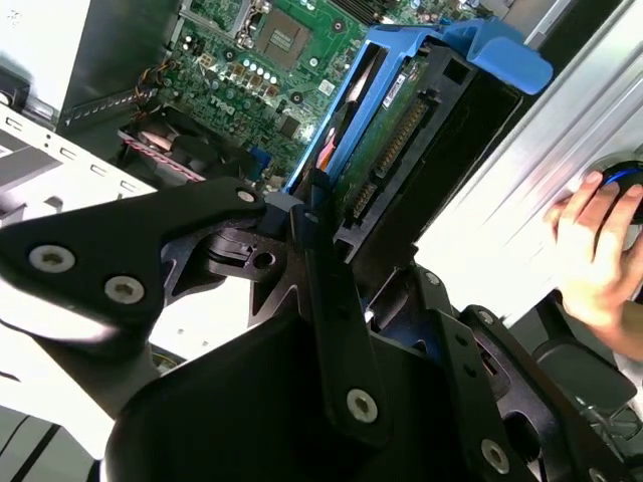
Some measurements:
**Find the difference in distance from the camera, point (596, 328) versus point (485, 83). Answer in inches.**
16.0 inches

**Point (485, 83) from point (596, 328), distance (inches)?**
21.1 inches

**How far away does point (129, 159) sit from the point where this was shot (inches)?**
11.2 inches

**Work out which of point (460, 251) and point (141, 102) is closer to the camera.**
point (141, 102)

